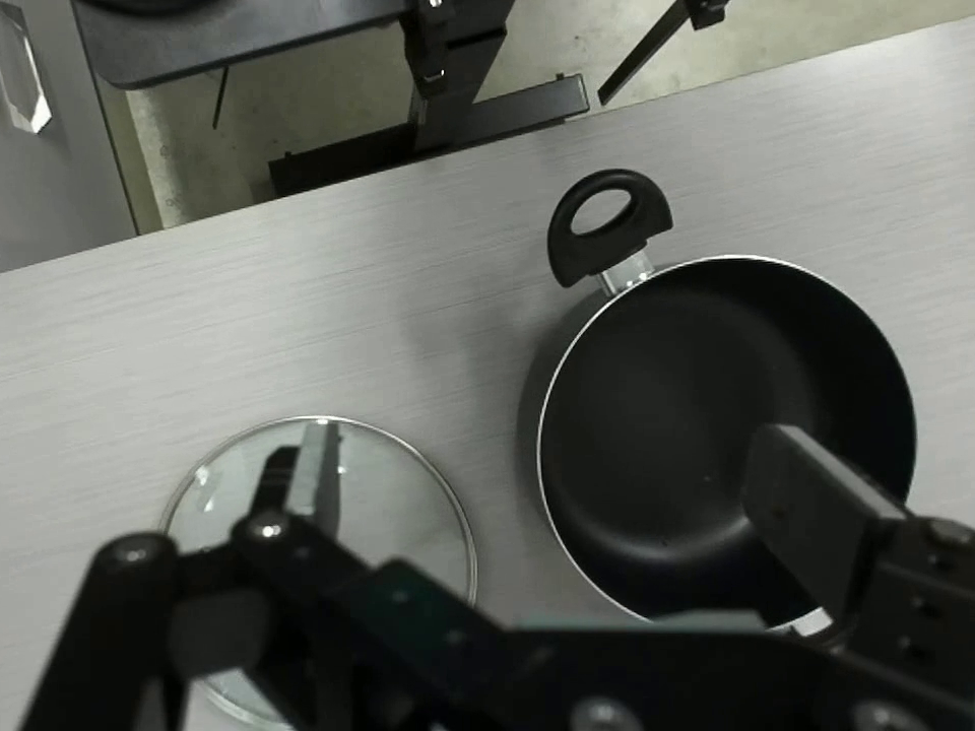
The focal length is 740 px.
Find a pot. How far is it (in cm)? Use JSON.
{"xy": [717, 346], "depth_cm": 55.3}
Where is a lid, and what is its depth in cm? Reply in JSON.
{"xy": [401, 516], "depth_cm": 57.7}
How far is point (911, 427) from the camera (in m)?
0.470
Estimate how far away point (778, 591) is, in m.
0.504
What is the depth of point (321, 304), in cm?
57.4
